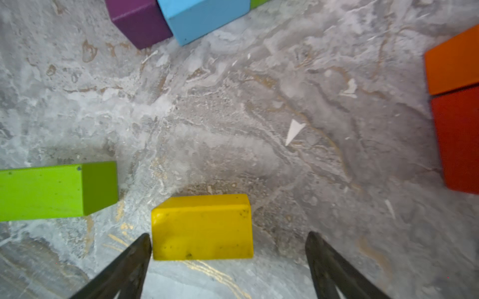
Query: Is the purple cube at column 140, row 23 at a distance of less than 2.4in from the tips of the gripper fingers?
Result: No.
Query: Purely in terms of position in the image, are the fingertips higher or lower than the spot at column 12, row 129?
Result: Lower.
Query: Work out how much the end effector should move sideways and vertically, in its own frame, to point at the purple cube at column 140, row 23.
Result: Left: 5.9cm; up: 10.7cm.
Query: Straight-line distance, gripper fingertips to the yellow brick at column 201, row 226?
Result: About 1.9cm.
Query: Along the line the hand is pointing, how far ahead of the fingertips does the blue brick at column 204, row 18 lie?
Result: About 7.3cm.
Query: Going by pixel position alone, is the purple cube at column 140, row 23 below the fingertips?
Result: No.
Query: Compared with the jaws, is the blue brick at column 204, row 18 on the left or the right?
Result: Left.
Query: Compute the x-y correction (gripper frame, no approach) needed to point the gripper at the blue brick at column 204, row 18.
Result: Left: 1.8cm; up: 11.0cm.
